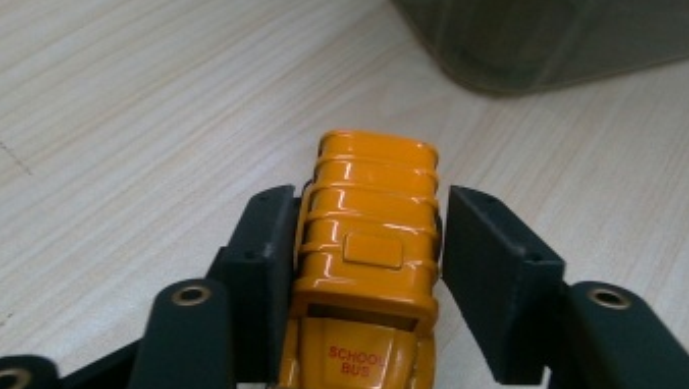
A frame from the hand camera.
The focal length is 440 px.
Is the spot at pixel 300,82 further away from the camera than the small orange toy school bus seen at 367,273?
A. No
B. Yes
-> B. Yes
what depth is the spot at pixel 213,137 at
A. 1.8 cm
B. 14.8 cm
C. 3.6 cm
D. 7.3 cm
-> B. 14.8 cm
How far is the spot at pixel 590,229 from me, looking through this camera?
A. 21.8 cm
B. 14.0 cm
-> B. 14.0 cm
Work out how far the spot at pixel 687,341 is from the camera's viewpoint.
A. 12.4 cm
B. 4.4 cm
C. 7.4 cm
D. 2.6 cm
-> A. 12.4 cm
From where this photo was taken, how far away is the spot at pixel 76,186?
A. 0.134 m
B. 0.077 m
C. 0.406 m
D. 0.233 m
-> A. 0.134 m
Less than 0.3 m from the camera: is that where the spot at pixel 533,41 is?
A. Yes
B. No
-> A. Yes
